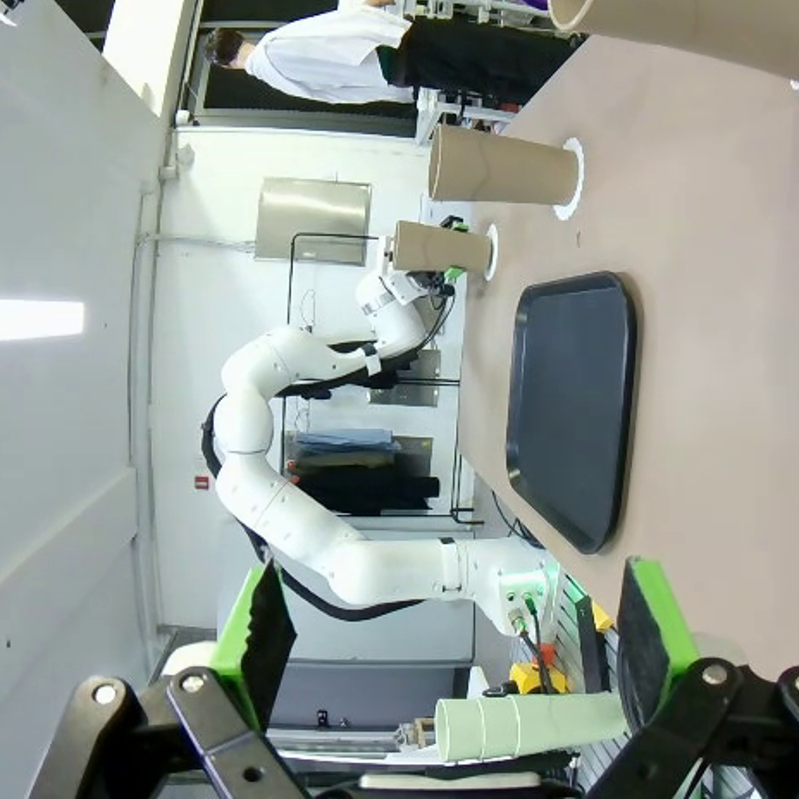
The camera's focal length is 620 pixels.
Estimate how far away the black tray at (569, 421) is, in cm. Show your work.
Actual size ≈ 26.3 cm
Edges: (561, 533), (580, 277)
Size in pixels = √((580 − 561)² + (533 − 277)²) = 257 px
Depth = focal length × actual size / size in pixels = 620 × 26.3 / 257 = 63.4 cm
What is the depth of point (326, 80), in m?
2.30
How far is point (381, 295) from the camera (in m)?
1.18
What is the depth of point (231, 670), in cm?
10.2
